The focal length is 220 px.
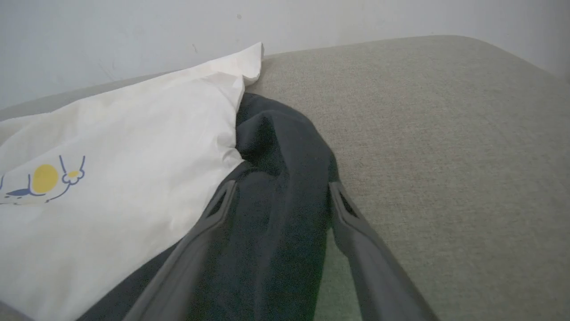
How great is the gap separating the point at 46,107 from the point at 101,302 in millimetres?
419

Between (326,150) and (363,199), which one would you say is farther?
(363,199)

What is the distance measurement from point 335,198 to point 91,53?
72.2 cm

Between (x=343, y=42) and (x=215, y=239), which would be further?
(x=343, y=42)

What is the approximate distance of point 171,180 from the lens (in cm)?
15.0

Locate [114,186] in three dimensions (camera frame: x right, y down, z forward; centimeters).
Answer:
(-12.2, 1.9, 15.6)

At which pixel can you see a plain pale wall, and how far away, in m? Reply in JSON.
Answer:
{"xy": [133, 35], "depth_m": 0.502}

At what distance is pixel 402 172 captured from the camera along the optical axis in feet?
0.50

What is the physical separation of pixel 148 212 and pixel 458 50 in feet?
1.35

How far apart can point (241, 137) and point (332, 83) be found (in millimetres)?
145

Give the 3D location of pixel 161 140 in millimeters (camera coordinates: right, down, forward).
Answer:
(-92, -14, 165)

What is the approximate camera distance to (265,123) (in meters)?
0.14

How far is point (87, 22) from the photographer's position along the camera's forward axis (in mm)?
478

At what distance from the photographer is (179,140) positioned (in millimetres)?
162

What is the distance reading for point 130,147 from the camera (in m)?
0.17

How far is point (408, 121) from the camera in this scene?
18.7cm

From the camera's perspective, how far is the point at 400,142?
17.1 cm

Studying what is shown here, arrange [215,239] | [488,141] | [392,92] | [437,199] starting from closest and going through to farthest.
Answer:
1. [215,239]
2. [437,199]
3. [488,141]
4. [392,92]
